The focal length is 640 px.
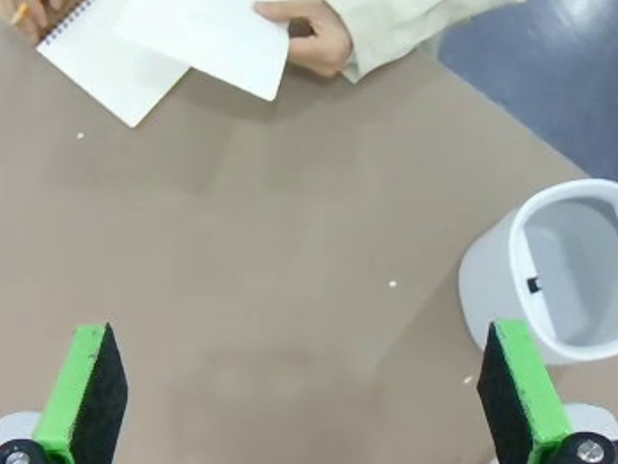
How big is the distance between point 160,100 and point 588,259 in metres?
0.418

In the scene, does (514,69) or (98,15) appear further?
(514,69)

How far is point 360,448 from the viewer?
1.736ft

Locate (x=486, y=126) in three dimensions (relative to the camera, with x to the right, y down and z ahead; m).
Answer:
(0.173, -0.103, 0.608)

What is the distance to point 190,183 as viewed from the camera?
22.64 inches

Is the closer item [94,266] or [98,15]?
[94,266]

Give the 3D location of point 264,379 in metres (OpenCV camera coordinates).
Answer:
(-0.038, 0.126, 0.539)

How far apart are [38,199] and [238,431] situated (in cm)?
27.5

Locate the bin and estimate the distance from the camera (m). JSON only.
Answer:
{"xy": [578, 275], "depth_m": 0.539}

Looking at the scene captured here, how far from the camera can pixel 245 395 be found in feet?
1.752

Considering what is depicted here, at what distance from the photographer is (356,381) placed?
0.543 meters

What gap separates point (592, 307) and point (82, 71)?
1.718 ft

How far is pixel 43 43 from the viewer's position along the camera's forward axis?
1.957ft

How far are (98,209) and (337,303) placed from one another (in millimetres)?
230

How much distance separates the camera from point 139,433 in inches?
20.51

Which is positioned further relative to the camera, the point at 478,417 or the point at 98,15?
the point at 98,15

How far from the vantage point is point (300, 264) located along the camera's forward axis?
564 mm

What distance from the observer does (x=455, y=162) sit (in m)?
0.596
